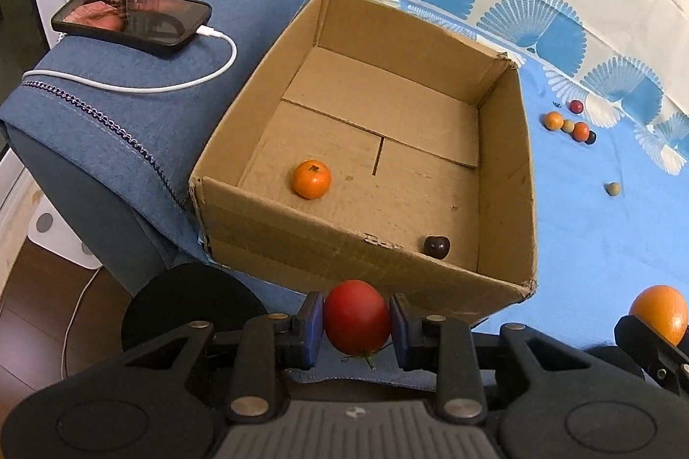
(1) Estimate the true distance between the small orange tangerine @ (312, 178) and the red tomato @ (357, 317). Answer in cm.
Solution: approx. 24.1 centimetres
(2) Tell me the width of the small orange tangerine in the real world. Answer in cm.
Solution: approx. 4.2 centimetres
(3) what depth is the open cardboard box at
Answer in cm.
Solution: approx. 39.3 centimetres
